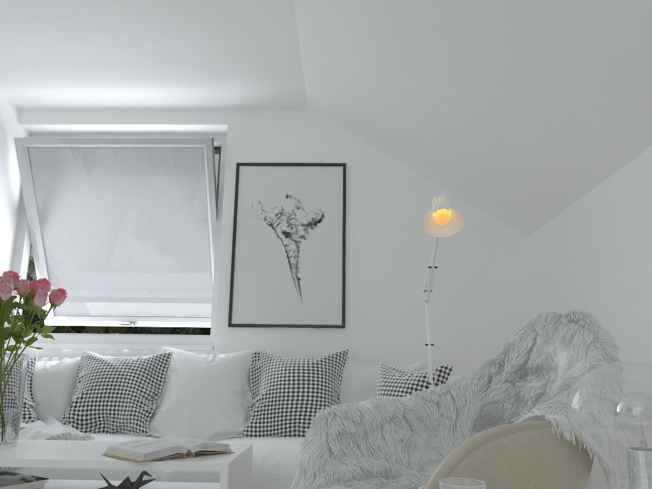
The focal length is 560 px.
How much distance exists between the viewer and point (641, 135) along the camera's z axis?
2.11 metres

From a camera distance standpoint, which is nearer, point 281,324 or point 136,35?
point 136,35

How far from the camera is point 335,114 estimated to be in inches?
141

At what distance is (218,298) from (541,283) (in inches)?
76.9

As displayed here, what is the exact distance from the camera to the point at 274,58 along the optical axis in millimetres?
3167

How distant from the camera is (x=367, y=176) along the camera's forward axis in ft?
12.1

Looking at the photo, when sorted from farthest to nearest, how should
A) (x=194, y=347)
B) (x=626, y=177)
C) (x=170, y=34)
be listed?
(x=194, y=347) → (x=170, y=34) → (x=626, y=177)

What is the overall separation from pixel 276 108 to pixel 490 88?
1.74 meters

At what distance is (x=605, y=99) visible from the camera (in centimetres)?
205

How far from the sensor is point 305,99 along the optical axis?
3.63m

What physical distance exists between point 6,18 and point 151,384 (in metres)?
2.00

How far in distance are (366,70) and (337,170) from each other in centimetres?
92

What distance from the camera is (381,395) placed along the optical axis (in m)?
2.63

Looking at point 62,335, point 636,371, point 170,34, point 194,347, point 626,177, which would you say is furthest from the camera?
point 62,335

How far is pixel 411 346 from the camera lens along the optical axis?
11.3 ft

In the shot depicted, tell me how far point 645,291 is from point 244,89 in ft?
8.16

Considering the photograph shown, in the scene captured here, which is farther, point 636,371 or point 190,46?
point 190,46

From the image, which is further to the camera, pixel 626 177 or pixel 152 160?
pixel 152 160

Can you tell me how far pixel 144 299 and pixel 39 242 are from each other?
81cm

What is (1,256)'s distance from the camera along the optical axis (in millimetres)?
3651

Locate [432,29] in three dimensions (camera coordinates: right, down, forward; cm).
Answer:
(43, -86, 227)

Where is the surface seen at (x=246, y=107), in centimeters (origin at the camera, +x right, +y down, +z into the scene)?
(-53, -91, 377)

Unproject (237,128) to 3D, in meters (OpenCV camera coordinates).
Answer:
(-0.60, -0.78, 3.78)
